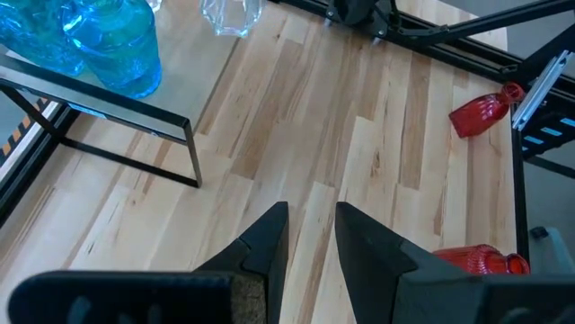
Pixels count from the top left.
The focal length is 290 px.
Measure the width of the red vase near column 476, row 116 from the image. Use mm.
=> 49
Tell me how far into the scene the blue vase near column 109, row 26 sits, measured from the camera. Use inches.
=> 8.8
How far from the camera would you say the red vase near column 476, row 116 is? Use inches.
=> 19.8
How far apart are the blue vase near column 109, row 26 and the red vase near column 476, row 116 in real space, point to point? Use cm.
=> 54.5
